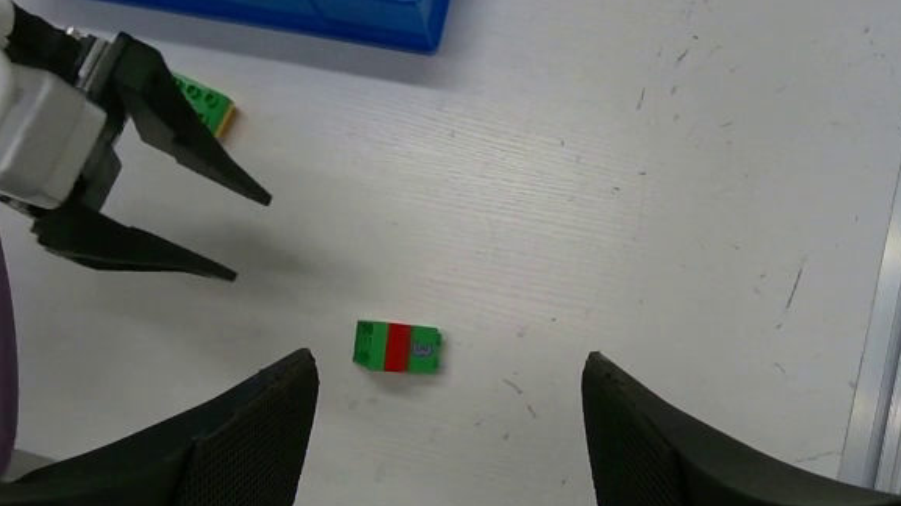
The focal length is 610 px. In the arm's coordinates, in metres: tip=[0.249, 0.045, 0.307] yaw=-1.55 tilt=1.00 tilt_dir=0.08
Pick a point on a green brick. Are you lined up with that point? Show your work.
Green brick: at (427, 341)
Going straight down, the gripper lands at: (504, 363)
Offset right in the image ≈ -0.052 m
Offset up in the image ≈ 0.015 m
Image right, in the arm's axes = (cos(yaw), sin(yaw)) = (cos(-1.55), sin(-1.55)) = (0.021, -1.000)
Image up, in the arm's axes = (-sin(yaw), cos(yaw)) = (1.000, 0.021)
Move = offset right × image right + offset up × image up = -0.052 × (0.021, -1.000) + 0.015 × (1.000, 0.021) = (0.014, 0.052) m
Goal = tip + move = (0.249, 0.045) + (0.014, 0.052) = (0.263, 0.097) m
Distance to move = √(0.014² + 0.052²) = 0.054 m
Lined up (within 0.02 m)? 0.054 ≥ 0.02, so no
